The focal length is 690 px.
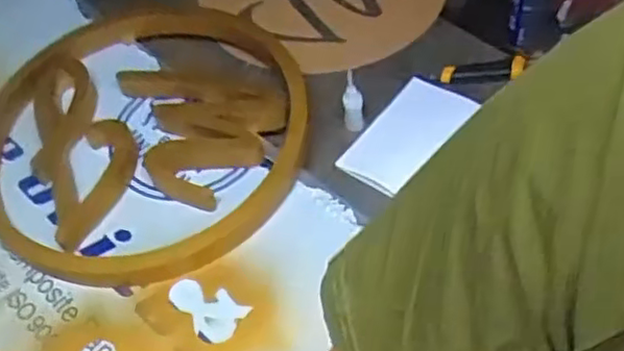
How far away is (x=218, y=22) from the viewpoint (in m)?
1.134

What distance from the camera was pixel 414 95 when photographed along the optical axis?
41.57 inches

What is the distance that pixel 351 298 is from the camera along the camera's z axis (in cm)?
31.0

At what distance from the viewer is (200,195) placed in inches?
37.49

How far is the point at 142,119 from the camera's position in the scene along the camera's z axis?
3.532 feet

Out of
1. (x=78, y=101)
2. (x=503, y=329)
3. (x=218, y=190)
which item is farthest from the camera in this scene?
(x=78, y=101)

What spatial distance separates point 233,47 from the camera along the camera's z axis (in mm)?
1188

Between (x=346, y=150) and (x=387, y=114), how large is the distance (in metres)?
0.084

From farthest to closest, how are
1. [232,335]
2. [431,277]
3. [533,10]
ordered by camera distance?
1. [533,10]
2. [232,335]
3. [431,277]

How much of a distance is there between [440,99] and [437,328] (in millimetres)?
829

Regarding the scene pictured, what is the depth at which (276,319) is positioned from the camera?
87.2 centimetres

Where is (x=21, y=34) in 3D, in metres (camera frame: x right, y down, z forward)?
(-0.562, -0.272, 1.350)

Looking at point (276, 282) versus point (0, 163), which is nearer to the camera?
point (276, 282)

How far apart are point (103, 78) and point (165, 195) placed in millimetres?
259

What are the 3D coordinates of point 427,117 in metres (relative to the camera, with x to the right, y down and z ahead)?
(0.174, -0.088, 1.046)

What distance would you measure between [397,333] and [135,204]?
0.761 metres

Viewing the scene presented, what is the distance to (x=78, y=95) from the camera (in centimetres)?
112.2

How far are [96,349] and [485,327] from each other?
2.364 feet

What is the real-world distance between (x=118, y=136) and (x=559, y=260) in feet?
2.955

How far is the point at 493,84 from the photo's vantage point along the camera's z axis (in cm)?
108.4

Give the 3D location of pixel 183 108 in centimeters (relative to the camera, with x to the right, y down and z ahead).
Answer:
(-18.9, -9.7, 101.7)

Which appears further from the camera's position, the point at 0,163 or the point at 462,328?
the point at 0,163
